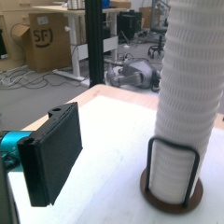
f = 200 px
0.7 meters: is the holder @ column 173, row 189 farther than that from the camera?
no
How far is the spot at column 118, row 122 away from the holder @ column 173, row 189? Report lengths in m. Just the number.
0.26
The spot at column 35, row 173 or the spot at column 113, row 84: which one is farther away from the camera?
spot at column 113, row 84
